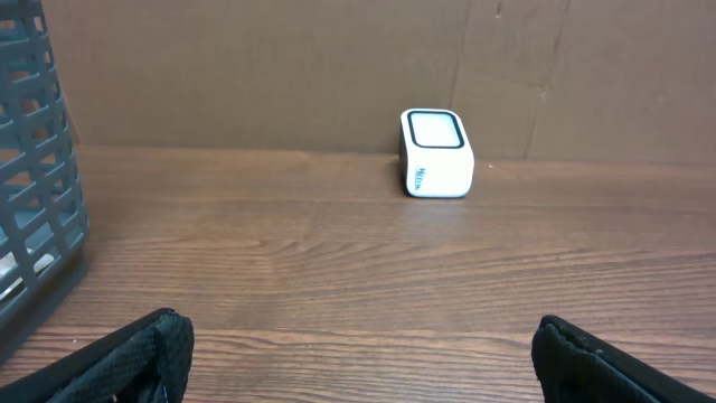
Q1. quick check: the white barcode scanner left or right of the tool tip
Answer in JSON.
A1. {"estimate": "right"}

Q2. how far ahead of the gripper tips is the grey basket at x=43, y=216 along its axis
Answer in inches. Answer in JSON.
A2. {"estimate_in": 6.4}

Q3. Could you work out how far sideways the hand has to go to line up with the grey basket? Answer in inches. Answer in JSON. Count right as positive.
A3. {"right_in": -9.2}

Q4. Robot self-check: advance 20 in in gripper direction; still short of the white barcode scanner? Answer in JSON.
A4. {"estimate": false}

